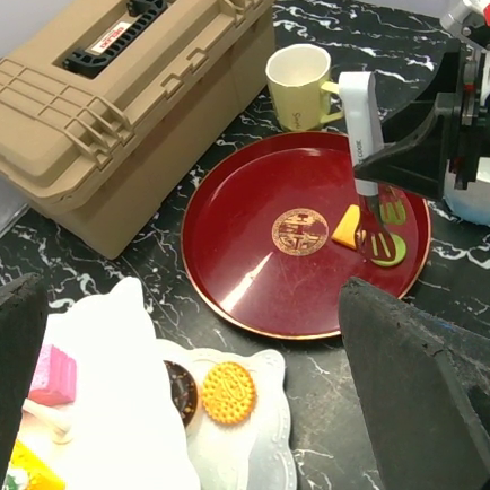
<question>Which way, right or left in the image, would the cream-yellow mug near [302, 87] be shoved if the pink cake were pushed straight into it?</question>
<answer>right</answer>
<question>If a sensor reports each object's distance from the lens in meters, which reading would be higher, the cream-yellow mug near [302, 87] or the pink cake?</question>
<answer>the cream-yellow mug</answer>
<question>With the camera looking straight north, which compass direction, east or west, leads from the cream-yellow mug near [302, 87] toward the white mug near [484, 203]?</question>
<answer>east</answer>
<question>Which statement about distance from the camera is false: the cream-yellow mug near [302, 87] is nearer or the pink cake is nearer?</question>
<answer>the cream-yellow mug is nearer</answer>
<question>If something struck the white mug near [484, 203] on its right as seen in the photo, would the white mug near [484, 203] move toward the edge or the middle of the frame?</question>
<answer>the middle</answer>
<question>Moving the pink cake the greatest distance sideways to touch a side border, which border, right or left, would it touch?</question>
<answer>right</answer>
